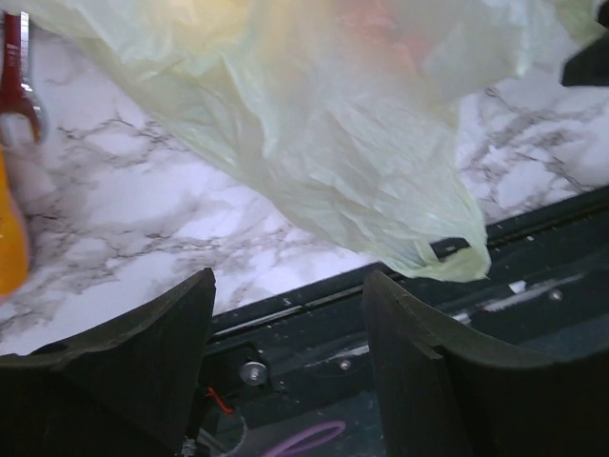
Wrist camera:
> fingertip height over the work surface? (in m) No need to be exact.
Approx. 0.21 m
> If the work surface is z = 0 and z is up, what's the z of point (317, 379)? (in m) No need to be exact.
Approx. 0.00 m
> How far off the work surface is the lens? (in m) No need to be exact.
Approx. 0.35 m
